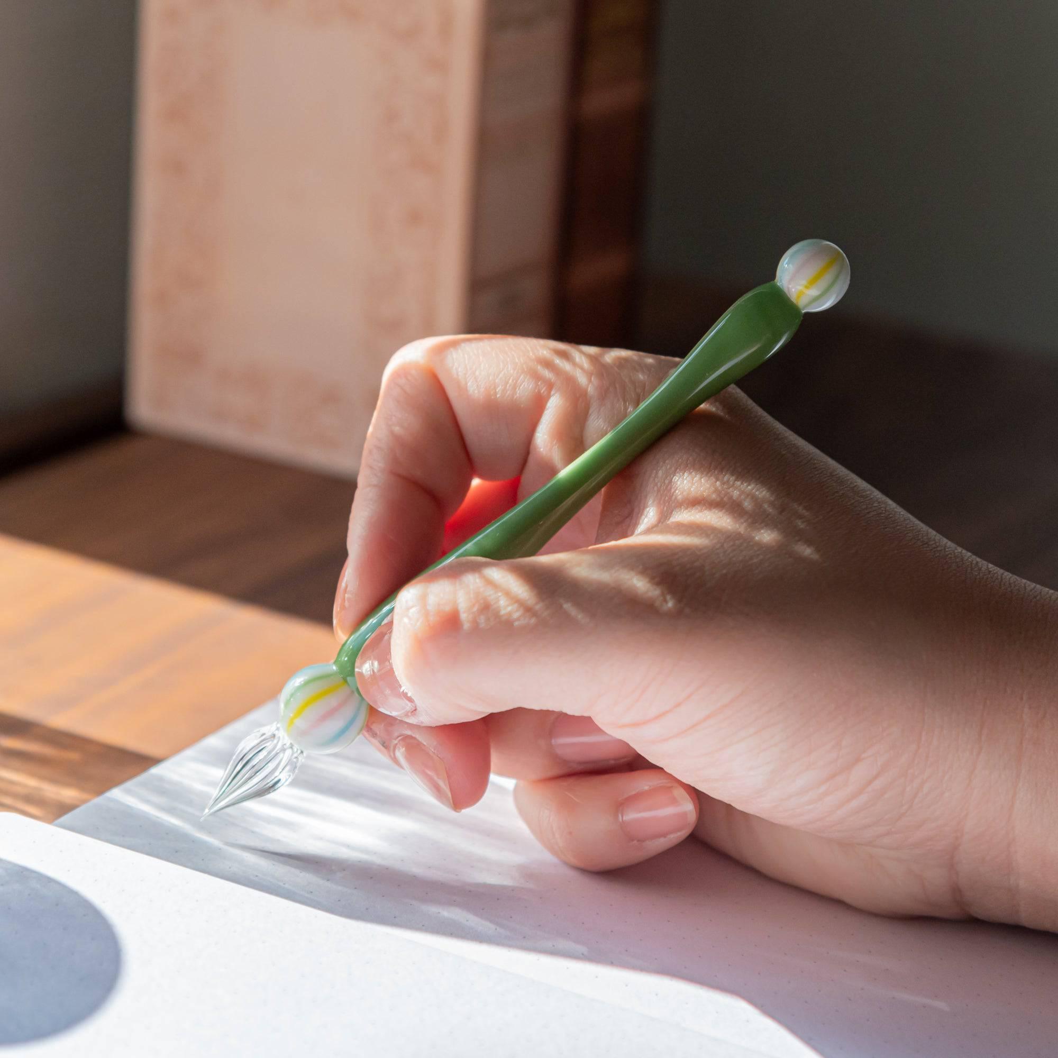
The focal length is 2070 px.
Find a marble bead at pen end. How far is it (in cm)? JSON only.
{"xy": [813, 274], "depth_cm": 30.4}
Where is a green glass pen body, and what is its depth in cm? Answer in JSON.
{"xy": [620, 444], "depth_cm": 32.3}
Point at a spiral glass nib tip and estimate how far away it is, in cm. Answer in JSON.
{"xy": [256, 768], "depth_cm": 33.1}
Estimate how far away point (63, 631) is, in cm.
45.9
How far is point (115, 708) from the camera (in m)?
0.416
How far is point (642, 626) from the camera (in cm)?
29.0
